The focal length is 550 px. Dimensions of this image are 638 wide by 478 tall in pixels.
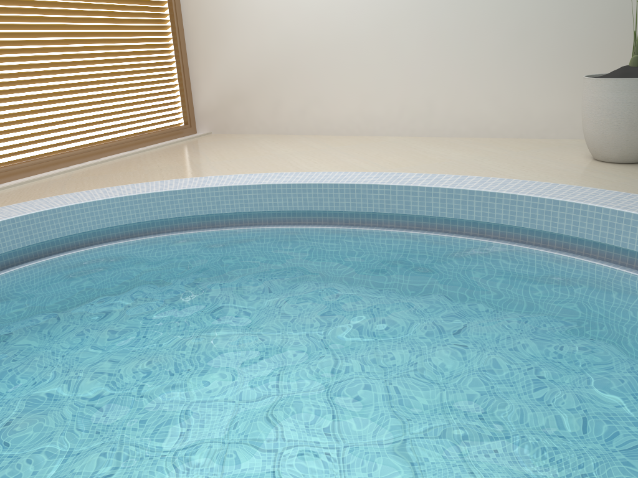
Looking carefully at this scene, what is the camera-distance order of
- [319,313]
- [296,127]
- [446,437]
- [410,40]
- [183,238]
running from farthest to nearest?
[296,127]
[410,40]
[183,238]
[319,313]
[446,437]

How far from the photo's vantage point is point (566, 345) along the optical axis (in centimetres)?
231

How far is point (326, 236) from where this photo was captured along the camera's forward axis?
3.80 metres

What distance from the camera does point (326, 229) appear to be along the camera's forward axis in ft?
12.9

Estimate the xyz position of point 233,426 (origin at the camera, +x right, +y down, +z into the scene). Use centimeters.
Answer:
(-30, 65, 193)

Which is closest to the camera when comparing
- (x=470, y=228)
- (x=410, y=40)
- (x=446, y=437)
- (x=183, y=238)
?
(x=446, y=437)

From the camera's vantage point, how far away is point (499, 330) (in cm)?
246

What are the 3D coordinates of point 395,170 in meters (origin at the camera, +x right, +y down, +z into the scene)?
(0.62, -0.56, 4.48)

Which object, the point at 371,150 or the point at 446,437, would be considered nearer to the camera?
the point at 446,437

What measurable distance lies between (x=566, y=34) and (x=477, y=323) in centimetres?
375

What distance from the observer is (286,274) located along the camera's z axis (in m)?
3.21

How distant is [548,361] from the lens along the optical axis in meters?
2.21

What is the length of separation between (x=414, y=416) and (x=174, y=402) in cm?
89

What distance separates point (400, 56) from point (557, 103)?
5.33 feet

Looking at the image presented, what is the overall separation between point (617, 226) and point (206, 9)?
5356 millimetres

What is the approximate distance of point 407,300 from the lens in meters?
2.80

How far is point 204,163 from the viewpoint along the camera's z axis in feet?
17.1

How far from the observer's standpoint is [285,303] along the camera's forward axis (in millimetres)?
2841

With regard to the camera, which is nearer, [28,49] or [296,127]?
[28,49]

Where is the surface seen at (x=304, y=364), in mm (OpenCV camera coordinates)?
(-60, 519, 2283)

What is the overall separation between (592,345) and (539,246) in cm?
120

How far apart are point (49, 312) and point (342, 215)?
2.02m

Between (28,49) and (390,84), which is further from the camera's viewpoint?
(390,84)
